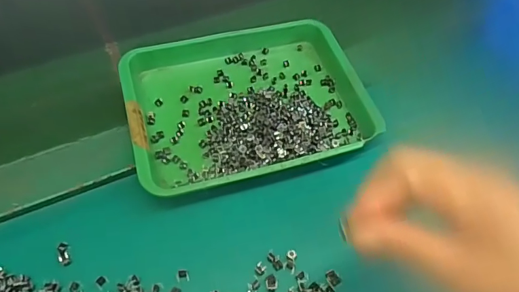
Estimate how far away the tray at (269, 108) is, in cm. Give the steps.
Edges: (129, 133), (363, 86)
Actual span ≈ 22.4 cm
Span in pixels = √((363 - 129)² + (133 - 86)²) = 239 px
Focal length ≈ 430 px
Depth = focal length × actual span / span in pixels = 430 × 22.4 / 239 = 40.3 cm
